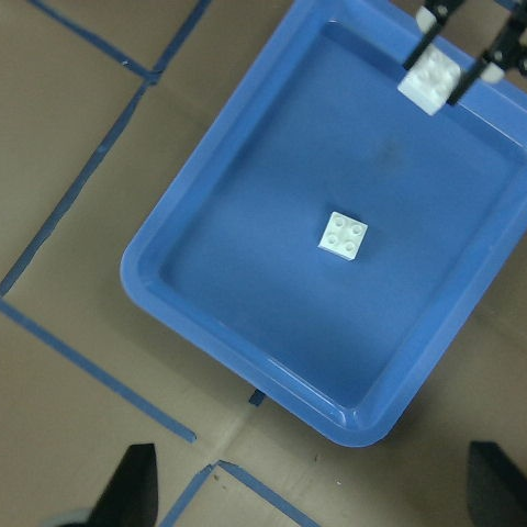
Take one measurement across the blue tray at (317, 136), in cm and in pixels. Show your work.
Real size ≈ 26.5 cm
Edges: (215, 121), (477, 300)
Size in the image = √((477 − 215)² + (300 − 121)²) = 317 px
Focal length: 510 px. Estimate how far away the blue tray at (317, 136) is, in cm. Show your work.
Depth = focal length × real size / size in the image = 510 × 26.5 / 317 = 42.6 cm
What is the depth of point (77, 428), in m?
0.449
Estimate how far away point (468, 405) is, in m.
0.454
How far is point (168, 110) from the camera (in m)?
0.457
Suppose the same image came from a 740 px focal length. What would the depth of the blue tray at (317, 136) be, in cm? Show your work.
Depth = focal length × real size / size in the image = 740 × 26.5 / 317 = 61.9 cm
